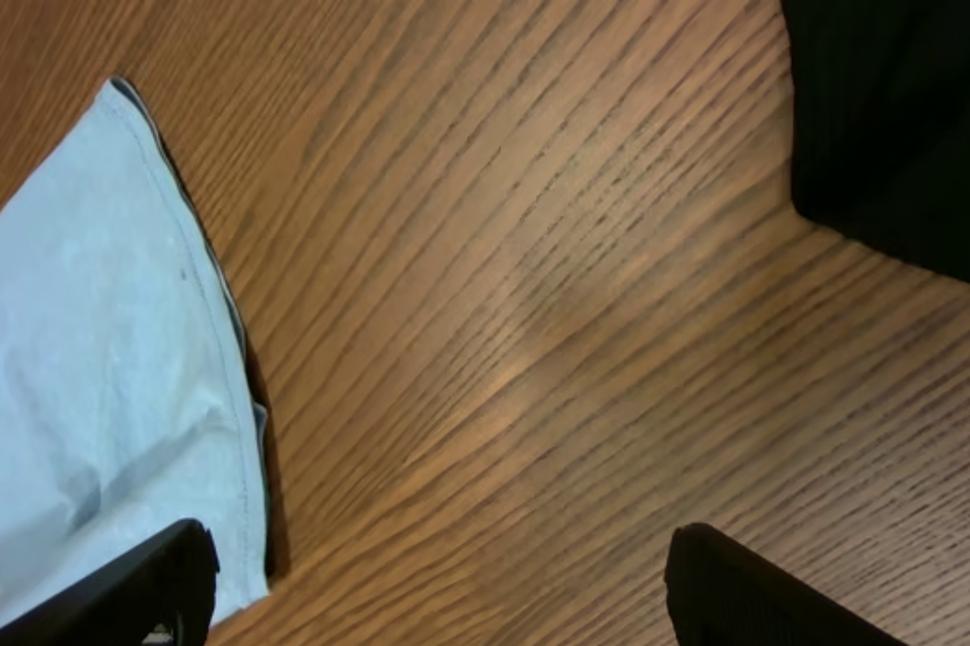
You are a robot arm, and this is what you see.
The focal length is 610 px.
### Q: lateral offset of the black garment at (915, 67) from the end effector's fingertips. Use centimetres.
Right: 12.6 centimetres

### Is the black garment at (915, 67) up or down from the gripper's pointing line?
Up

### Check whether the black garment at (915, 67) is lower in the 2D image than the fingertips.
No

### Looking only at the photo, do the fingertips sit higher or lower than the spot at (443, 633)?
Higher

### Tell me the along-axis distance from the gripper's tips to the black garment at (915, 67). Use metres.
0.103 metres

